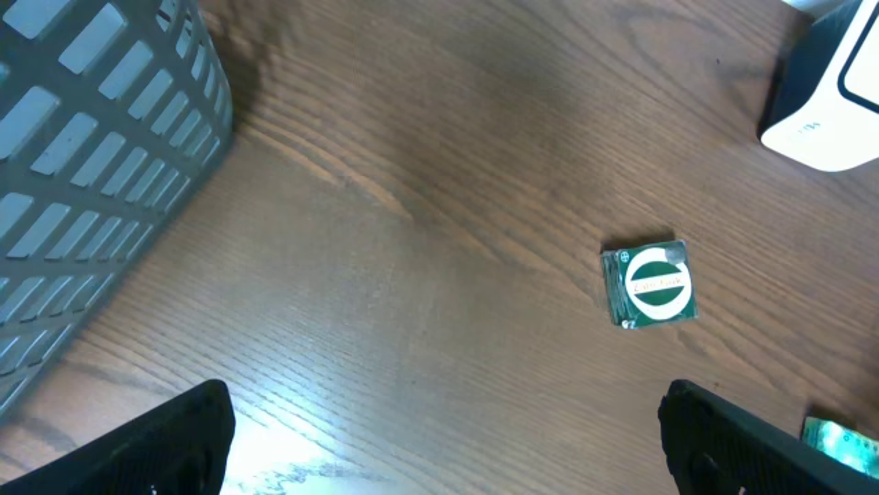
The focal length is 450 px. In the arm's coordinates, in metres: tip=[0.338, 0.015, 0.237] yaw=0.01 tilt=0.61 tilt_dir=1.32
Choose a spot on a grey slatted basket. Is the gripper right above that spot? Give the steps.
Grey slatted basket: pixel (117, 96)
Where the gripper would land: (383, 336)
Error right in the image ≈ -0.115 m
Error up in the image ≈ 0.102 m
Image right, in the arm's axes = (cos(yaw), sin(yaw)) = (cos(0.01), sin(0.01)) = (1.000, 0.010)
Image up, in the arm's axes = (-sin(yaw), cos(yaw)) = (-0.010, 1.000)
Move = error right * image right + error up * image up = -0.115 * (1.000, 0.010) + 0.102 * (-0.010, 1.000) = (-0.116, 0.101) m
New position = tip + move = (0.338, 0.015) + (-0.116, 0.101) = (0.222, 0.116) m
Length of the move = sqrt((-0.116)^2 + 0.101^2) = 0.154 m
Lined up (within 0.02 m)? 0.154 >= 0.02, so no
